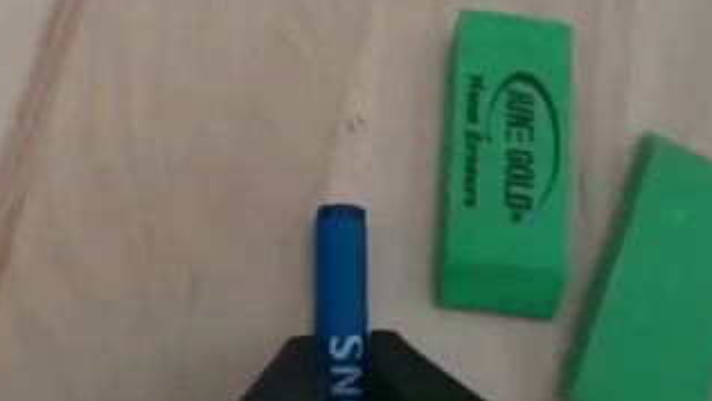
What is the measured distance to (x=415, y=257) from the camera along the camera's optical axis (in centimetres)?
9.7

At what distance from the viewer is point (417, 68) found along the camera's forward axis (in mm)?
103

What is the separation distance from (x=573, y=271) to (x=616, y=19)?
0.037 metres

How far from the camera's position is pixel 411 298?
0.096 m

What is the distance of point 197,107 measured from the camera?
9.7 cm

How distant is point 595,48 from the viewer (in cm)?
10.9

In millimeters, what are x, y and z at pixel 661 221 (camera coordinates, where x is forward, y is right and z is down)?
(102, 40, 3)

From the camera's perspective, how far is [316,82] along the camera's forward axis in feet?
0.329

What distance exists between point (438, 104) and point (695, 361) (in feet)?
0.155

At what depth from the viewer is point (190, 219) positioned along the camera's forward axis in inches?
3.67

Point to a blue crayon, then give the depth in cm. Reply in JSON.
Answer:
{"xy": [345, 361], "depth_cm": 9.3}

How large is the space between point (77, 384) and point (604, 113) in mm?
80

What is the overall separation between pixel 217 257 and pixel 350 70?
0.031 m

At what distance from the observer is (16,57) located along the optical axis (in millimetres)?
94

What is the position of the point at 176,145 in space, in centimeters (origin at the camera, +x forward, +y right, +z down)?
(9.5, -2.4, -0.7)
